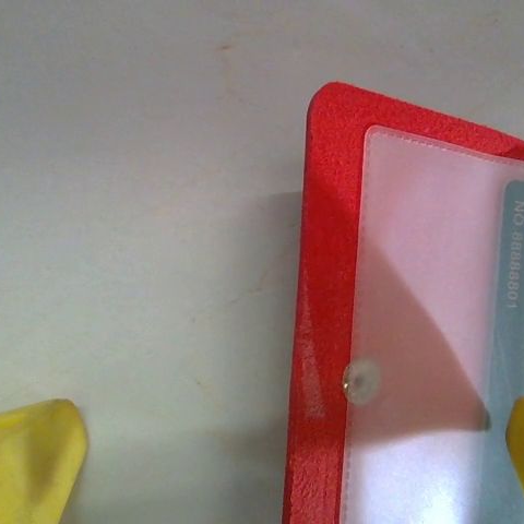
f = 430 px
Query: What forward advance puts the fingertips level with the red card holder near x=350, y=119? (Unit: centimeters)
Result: 1.0 cm
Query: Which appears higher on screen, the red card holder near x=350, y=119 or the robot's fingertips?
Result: The red card holder near x=350, y=119
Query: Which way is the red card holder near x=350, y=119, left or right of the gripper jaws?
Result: Right
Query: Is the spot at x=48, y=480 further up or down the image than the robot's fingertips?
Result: Down
